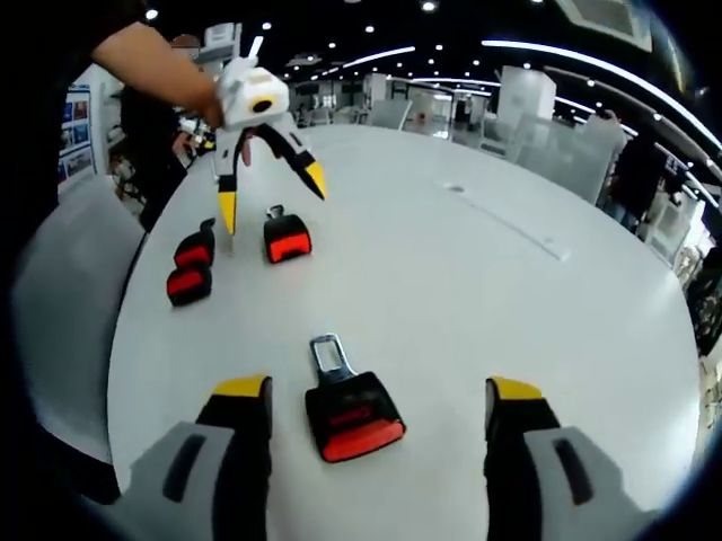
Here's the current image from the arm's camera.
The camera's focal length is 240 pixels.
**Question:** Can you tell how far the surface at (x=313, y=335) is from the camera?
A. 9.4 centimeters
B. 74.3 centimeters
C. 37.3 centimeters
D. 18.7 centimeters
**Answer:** D

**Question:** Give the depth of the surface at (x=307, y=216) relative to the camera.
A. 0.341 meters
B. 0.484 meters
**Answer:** A

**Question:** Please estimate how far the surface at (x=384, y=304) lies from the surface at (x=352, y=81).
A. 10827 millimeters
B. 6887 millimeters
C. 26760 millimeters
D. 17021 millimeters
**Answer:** B

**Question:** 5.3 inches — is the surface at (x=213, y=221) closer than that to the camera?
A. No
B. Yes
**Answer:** A

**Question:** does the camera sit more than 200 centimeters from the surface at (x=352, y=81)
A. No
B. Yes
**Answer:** B

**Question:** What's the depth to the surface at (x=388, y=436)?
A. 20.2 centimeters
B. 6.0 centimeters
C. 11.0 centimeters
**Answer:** C

